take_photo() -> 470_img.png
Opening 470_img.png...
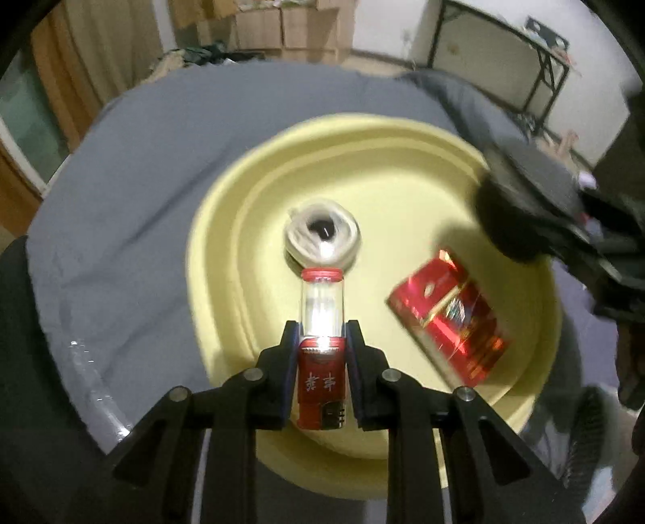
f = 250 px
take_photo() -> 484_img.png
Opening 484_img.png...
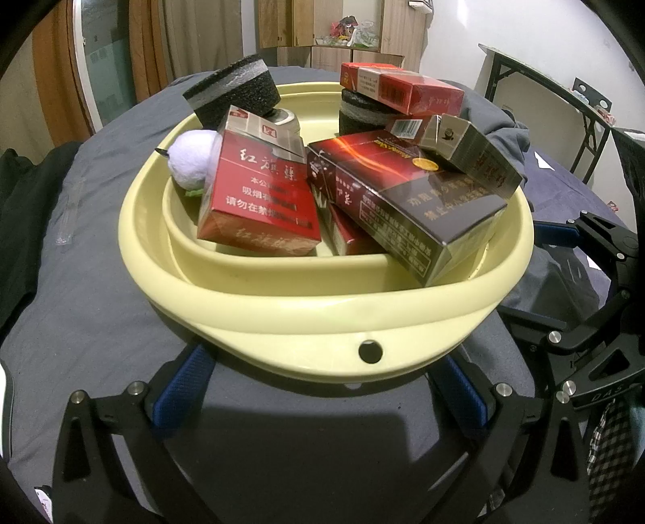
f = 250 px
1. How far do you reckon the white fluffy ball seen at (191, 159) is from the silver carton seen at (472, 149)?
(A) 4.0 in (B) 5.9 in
B
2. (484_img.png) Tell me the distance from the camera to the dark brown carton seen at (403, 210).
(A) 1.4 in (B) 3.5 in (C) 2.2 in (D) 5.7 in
B
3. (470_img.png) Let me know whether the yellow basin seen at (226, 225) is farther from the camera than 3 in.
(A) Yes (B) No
A
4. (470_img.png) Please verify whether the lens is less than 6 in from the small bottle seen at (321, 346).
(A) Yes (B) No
A
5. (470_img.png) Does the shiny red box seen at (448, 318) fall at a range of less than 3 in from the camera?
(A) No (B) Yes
A
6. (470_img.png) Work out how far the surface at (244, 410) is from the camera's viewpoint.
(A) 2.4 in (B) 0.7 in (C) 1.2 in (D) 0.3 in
A
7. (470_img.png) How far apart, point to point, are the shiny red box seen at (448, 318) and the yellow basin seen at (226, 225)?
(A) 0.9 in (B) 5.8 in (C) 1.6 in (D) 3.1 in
B
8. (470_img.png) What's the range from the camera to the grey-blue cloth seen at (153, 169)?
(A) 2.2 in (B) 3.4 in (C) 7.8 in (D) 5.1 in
C
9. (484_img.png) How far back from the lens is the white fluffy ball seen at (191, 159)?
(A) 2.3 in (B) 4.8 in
B
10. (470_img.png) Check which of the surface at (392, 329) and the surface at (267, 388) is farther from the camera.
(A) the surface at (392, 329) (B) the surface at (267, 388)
A
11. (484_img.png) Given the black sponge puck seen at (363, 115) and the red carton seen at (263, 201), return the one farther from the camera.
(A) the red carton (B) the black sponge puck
B
